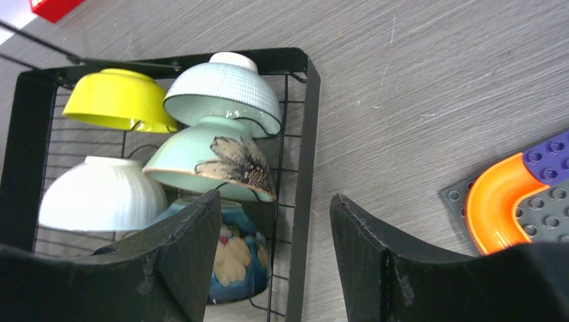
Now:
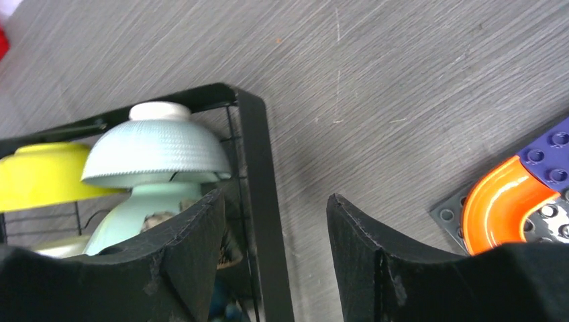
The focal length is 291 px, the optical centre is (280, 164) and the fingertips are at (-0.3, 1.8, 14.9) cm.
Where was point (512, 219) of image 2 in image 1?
[507, 204]
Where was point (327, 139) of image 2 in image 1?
[364, 120]
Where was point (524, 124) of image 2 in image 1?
[529, 135]
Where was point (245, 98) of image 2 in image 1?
[312, 67]
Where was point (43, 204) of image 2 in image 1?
[123, 115]
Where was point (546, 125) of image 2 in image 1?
[547, 137]
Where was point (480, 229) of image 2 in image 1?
[480, 208]
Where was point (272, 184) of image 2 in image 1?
[313, 147]
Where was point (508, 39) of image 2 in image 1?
[529, 67]
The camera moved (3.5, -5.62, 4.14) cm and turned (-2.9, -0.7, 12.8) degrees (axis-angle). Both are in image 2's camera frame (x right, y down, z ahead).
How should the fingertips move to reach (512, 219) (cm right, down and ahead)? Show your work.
Match in image 1: (507, 204)
Lens distortion: small
Corrected for the turn = (507, 204) rotated by (2.9, 0.7, -12.8) degrees = (514, 138)
Parallax in y = 138 - 219 = -81 px
Pixels from centre = 138 - 164 = -26 px
Depth = (focal length * move down - pixels from centre * move ahead) / parallax = (291 * (-5.62) - (-26) * 4.14) / (-81) = (-1635.42 - (-107.64)) / (-81) = -1527.78 / (-81) = 18.9 cm
Right of the camera = (x - centre x) * depth / focal length = (512 - 280) * 18.9 / 291 = 15.1 cm
Down from the camera = (y - centre y) * depth / focal length = (219 - 164) * 18.9 / 291 = 3.6 cm
Offset = (right, down, depth) - fingertips = (15.1, 3.6, 18.9) - (-0.3, 1.8, 14.9) = (15.4, 1.8, 4.0) cm
Is that point where the fingertips would close? no
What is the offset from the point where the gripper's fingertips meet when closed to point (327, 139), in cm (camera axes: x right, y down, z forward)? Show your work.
Match in image 1: (364, 120)
Lens distortion: small
Corrected for the turn = (364, 120) rotated by (2.9, 0.7, -12.8) degrees = (355, 87)
Parallax in y = 87 - 139 = -52 px
Pixels from centre = 87 - 164 = -77 px
Depth = (focal length * move down - pixels from centre * move ahead) / parallax = (291 * (-5.62) - (-77) * 4.14) / (-52) = (-1635.42 - (-318.78)) / (-52) = -1316.64 / (-52) = 25.3 cm
Right of the camera = (x - centre x) * depth / focal length = (327 - 280) * 25.3 / 291 = 4.1 cm
Down from the camera = (y - centre y) * depth / focal length = (139 - 164) * 25.3 / 291 = -2.2 cm
Offset = (right, down, depth) - fingertips = (4.1, -2.2, 25.3) - (-0.3, 1.8, 14.9) = (4.4, -4.0, 10.4) cm
Is that point where the fingertips would close? no
